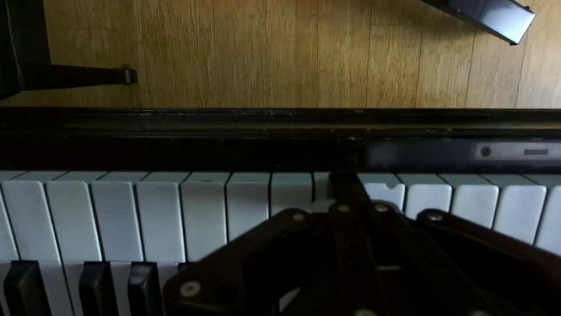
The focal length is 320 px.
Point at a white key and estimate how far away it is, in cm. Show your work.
Position in the image: (203, 202)
Opposite edges: (183, 217), (225, 217)
Apparent span = 225 - 183 = 42 px
True span ≈ 2.2 cm
Depth = focal length * true span / apparent span = 320 * 2.2 / 42 = 16.8 cm
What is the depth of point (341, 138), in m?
0.179
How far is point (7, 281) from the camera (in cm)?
17.4
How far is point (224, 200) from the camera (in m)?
0.169
